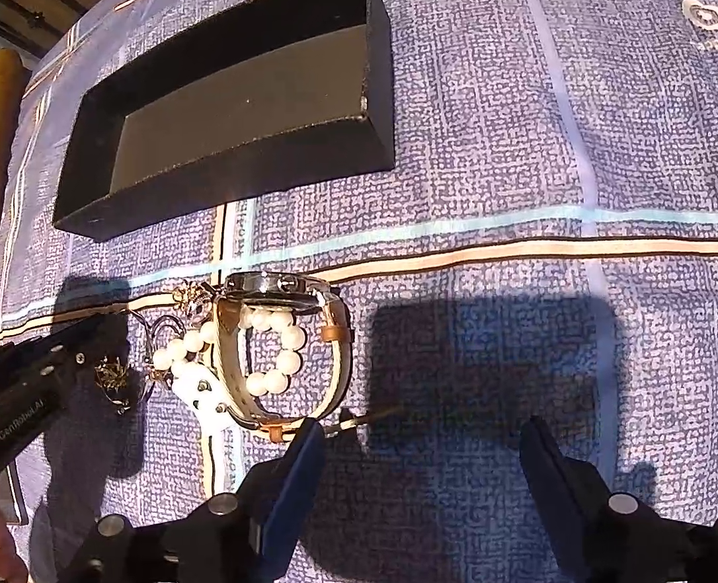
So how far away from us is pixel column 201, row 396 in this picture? It's roughly 171 millimetres from the lens.
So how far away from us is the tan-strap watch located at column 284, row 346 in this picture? It's roughly 163 millimetres from the lens.
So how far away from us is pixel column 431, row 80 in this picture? It's roughly 164 millimetres from the lens.
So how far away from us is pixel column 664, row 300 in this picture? It's roughly 114 millimetres from the lens.
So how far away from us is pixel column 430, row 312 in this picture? It's roughly 143 millimetres from the lens.
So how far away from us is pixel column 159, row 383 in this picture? It's roughly 185 millimetres from the lens.
